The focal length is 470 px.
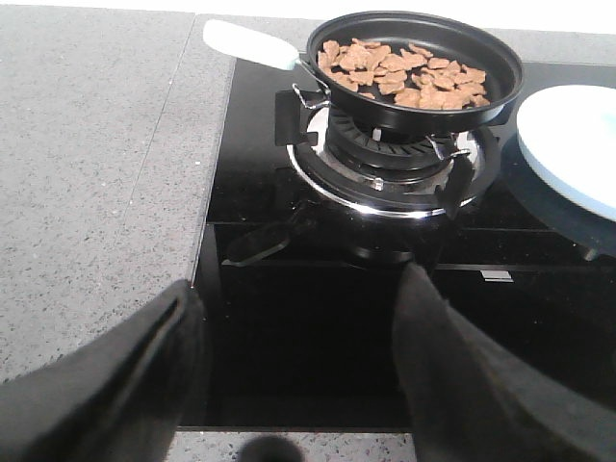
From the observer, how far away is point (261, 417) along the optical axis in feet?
0.833

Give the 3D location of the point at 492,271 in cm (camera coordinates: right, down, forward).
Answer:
(12.8, 4.3, 33.2)

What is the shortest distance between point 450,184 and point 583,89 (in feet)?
0.783

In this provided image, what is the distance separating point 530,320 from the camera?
0.998ft

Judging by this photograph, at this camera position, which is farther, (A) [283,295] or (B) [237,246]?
(B) [237,246]

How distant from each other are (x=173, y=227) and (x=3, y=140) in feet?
0.628

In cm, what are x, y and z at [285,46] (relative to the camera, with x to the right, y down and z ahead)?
(-1.6, -11.0, 31.8)

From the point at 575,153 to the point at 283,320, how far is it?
1.038ft

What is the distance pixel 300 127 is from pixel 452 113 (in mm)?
128

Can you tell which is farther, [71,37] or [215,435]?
[71,37]

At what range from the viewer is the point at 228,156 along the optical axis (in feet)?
1.341

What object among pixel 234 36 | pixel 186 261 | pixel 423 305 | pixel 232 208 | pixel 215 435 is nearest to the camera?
pixel 423 305

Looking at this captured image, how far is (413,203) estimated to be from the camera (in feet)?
1.163

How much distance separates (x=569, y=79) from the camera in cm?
54.2

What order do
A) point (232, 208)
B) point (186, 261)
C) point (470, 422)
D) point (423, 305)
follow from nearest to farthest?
point (470, 422)
point (423, 305)
point (186, 261)
point (232, 208)

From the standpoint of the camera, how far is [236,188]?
1.247ft

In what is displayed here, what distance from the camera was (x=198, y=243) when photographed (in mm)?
338

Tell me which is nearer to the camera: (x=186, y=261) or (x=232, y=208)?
(x=186, y=261)

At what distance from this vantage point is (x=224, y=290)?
1.017ft

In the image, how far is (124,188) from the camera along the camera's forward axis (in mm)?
376

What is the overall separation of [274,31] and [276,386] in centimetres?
46.0

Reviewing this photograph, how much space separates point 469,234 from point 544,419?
304 mm

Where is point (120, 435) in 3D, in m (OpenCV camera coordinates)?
(-0.030, 0.036, 0.076)
